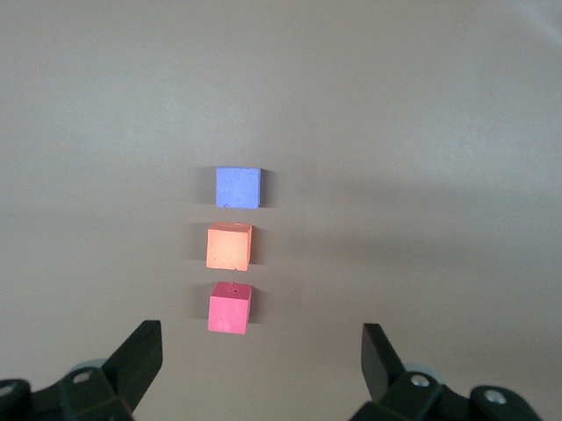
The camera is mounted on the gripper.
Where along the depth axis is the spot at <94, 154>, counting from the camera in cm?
Somewhere near 54.7cm.
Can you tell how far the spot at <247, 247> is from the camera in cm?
Approximately 51.5cm.
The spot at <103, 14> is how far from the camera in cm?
It's about 51.2cm away.
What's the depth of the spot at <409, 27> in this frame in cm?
About 51.6cm.
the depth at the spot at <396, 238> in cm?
Looks like 57.2cm.
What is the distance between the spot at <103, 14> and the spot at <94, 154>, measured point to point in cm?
Approximately 21.3cm.
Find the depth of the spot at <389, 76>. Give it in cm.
Around 52.8cm.
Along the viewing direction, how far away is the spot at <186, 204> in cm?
Somewhere near 56.2cm.
